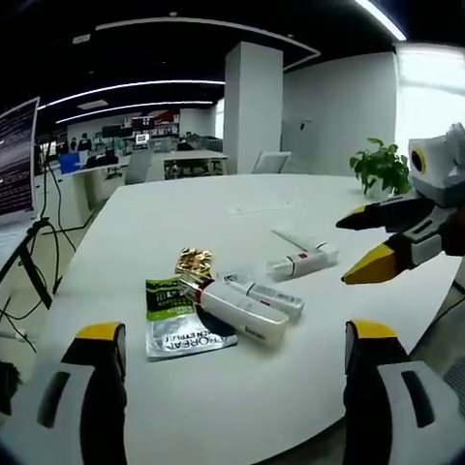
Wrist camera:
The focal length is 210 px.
Keeping the bottle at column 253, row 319 where it is, which way must the potted plant be moved to reach it, right or left?

left

Determine whether the potted plant is down or up from the bottle in the image.

up

Would the gripper, opening to 2 cm, be too small for the bottle?

yes

To get to the potted plant, which way along the depth axis does the bottle move, closer to the camera or farther from it?

farther

